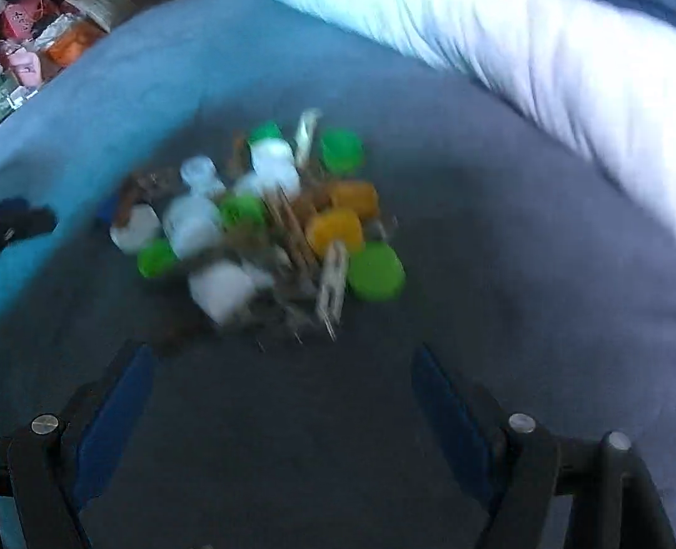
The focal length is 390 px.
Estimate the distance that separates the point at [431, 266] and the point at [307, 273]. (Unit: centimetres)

It's about 6.8 centimetres.

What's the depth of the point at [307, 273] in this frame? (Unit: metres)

Around 0.208 metres.

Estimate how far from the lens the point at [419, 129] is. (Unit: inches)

Roughly 11.3 inches.

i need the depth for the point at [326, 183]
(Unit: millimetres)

Depth: 258 millimetres.

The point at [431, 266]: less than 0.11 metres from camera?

No

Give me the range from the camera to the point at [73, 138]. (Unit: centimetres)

The camera is 41.7 centimetres from the point at [73, 138].

